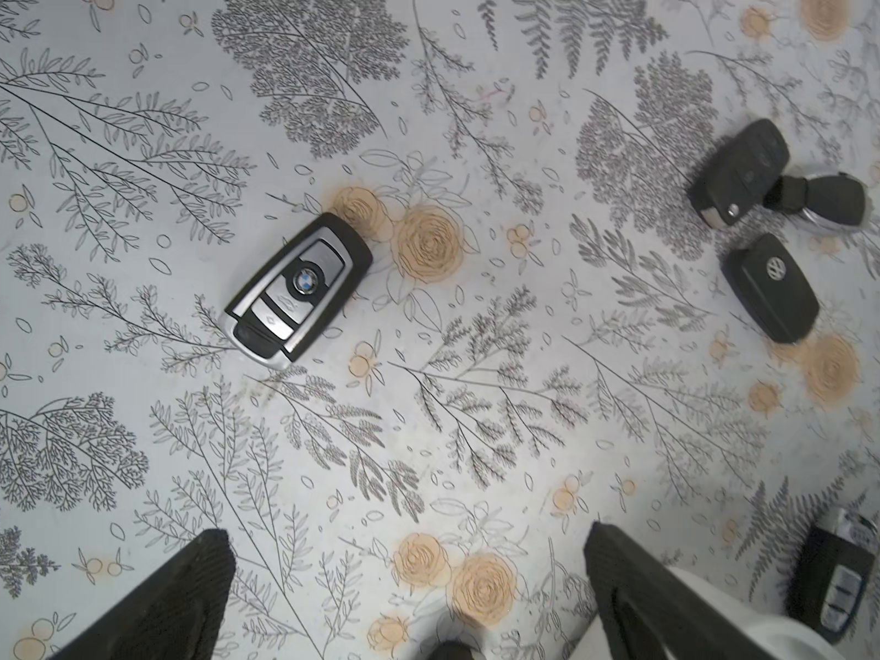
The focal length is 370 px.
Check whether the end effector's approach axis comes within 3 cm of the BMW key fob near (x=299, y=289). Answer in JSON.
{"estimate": false}
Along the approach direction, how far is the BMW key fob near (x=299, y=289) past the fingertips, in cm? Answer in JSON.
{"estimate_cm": 10.0}
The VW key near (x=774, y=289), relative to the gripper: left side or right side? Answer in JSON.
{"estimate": "right"}
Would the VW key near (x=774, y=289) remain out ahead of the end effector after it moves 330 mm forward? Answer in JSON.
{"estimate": false}
